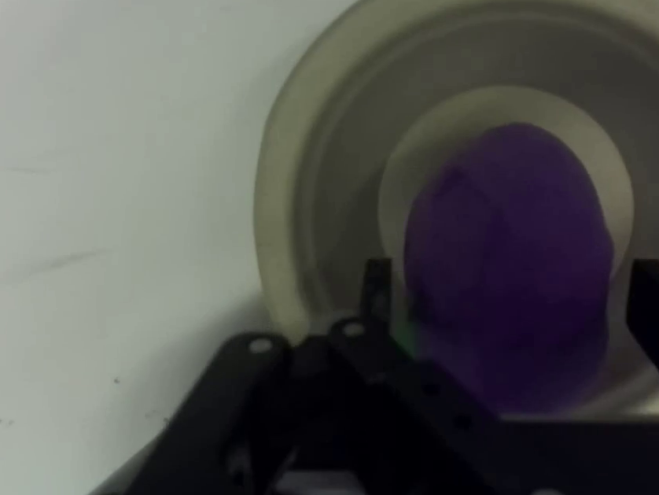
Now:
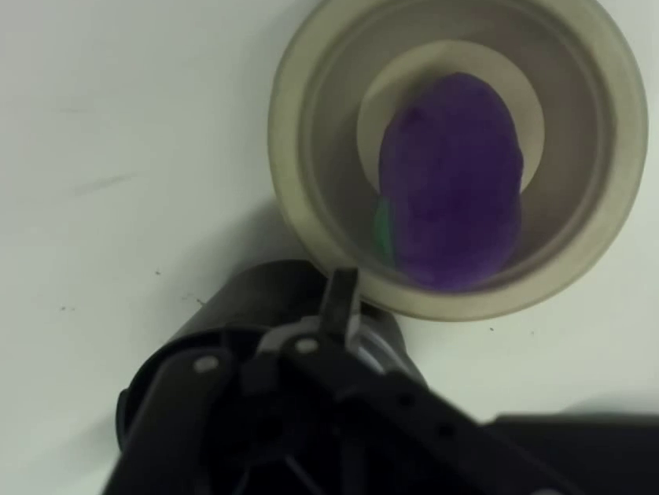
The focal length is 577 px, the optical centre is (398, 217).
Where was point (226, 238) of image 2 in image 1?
[203, 338]
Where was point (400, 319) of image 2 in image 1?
hidden
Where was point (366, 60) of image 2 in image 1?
[391, 108]
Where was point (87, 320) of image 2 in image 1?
[25, 440]
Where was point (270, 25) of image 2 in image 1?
[271, 66]
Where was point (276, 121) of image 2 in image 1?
[263, 185]
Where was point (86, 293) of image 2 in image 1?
[26, 404]
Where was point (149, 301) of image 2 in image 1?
[103, 419]
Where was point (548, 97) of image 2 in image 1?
[641, 161]
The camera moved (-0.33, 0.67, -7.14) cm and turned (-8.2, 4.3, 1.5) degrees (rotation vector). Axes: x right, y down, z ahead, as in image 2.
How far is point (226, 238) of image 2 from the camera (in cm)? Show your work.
Match in image 1: (203, 338)
Lens distortion: small
Without the rotation = (203, 338) rotated by (8.2, -4.3, -1.5) degrees = (160, 262)
Shift in x = 160 - 226 = -66 px
Pixels from centre = 160 - 398 = -238 px
Depth = (focal length * move right - pixels from centre * move ahead) / shift = (577 * (-0.33) - (-238) * (-7.14)) / (-66) = (-190.41 - 1699.32) / (-66) = -1889.73 / (-66) = 28.6 cm
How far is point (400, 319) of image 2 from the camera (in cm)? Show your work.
Match in image 1: hidden, so can't triangulate
Depth by eye ≈ 30.1 cm
